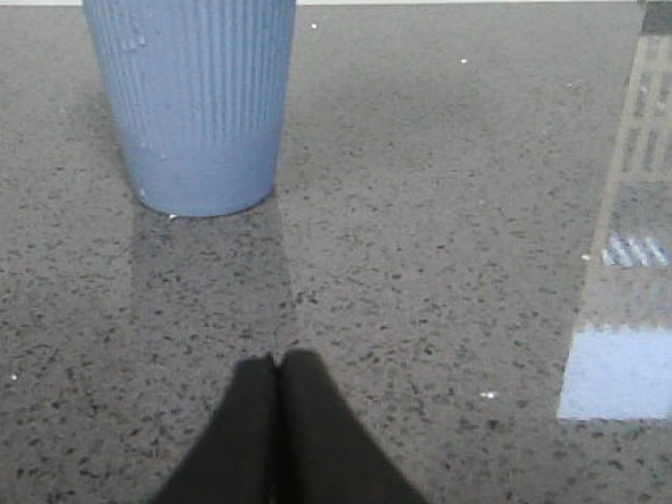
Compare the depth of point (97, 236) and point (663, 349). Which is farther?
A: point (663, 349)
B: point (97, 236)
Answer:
B
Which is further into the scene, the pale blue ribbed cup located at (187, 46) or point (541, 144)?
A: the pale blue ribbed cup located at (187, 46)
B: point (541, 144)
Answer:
B
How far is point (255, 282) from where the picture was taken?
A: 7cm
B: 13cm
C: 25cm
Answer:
C
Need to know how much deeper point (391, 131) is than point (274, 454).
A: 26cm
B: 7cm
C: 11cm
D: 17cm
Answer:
A
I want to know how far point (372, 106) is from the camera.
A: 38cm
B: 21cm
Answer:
A
